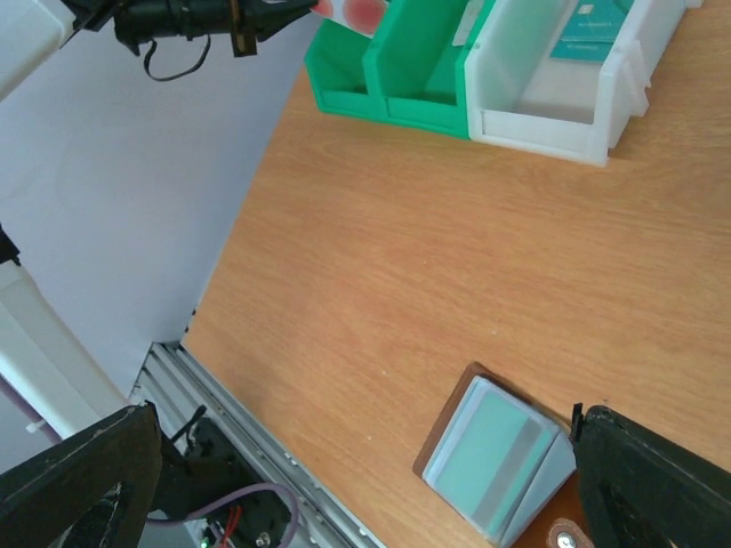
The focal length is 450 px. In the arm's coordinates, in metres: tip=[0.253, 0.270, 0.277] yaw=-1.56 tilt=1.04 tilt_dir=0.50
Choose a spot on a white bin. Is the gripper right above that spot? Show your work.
White bin: pixel (533, 102)
Where the gripper would land: (629, 454)
Offset right in the picture ≈ -0.012 m
Offset up in the picture ≈ 0.291 m
Picture right, in the arm's axes = (cos(yaw), sin(yaw)) = (cos(-1.56), sin(-1.56)) = (0.011, -1.000)
Picture up, in the arm's axes = (-sin(yaw), cos(yaw)) = (1.000, 0.011)
Move = offset right × picture right + offset up × picture up = -0.012 × (0.011, -1.000) + 0.291 × (1.000, 0.011) = (0.291, 0.015) m
Goal = tip + move = (0.253, 0.270) + (0.291, 0.015) = (0.544, 0.285) m
Length of the move = √(0.291² + 0.015²) = 0.291 m
Lined up (within 0.02 m)? 0.291 ≥ 0.02, so no
